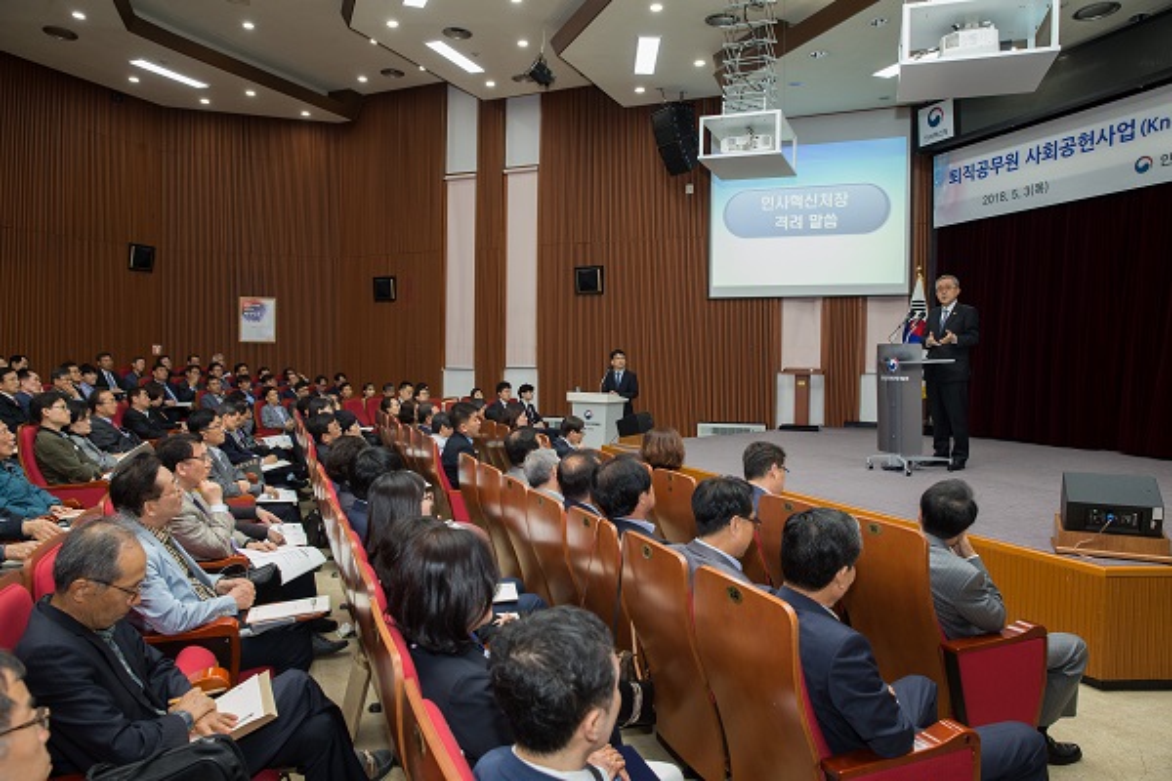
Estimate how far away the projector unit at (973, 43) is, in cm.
472.7
